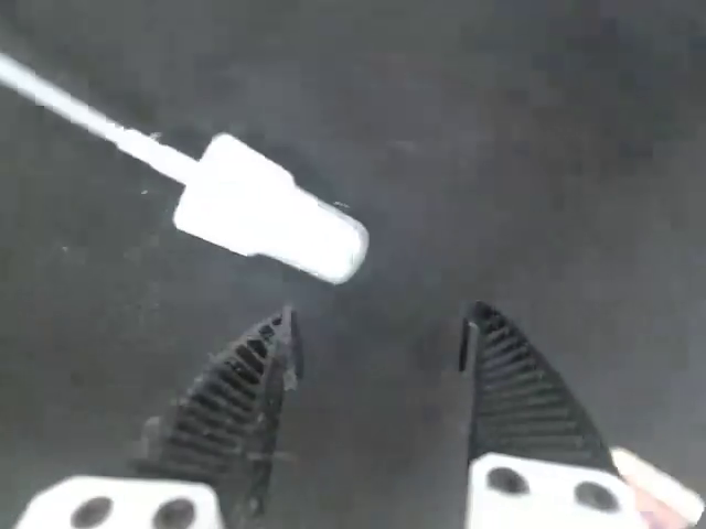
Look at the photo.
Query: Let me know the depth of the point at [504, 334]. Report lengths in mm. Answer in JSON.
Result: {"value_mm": 117}
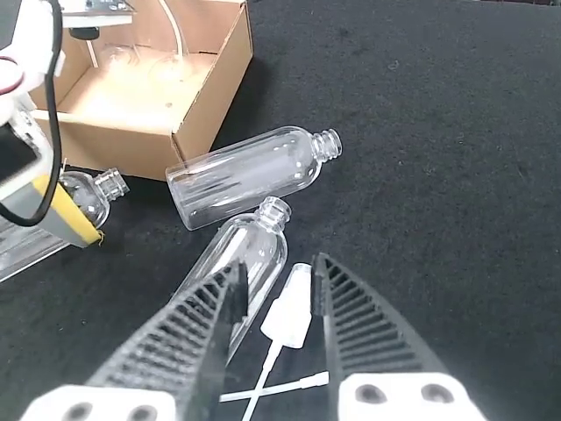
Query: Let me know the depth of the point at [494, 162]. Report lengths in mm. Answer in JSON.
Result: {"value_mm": 262}
